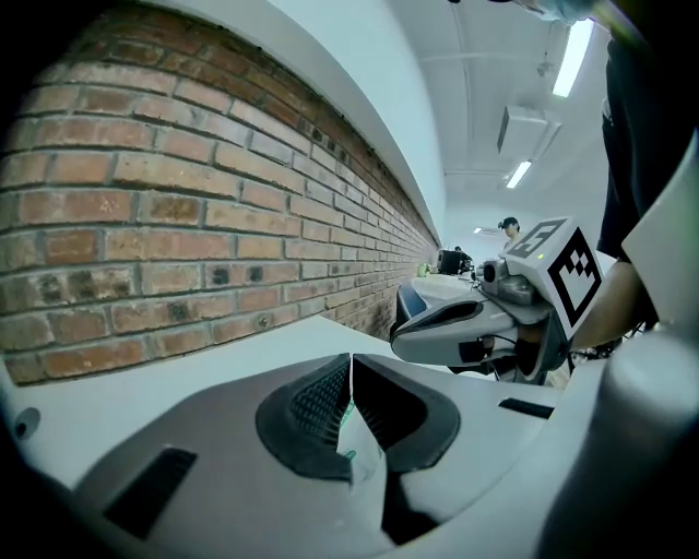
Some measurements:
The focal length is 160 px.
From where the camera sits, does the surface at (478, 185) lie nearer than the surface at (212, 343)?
No
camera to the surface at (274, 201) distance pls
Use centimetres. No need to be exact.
Around 35 cm.
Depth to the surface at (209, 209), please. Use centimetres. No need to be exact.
I'd estimate 24 cm.
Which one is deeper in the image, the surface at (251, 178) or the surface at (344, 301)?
I think the surface at (344, 301).
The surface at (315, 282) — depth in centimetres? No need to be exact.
I'd estimate 52 cm.
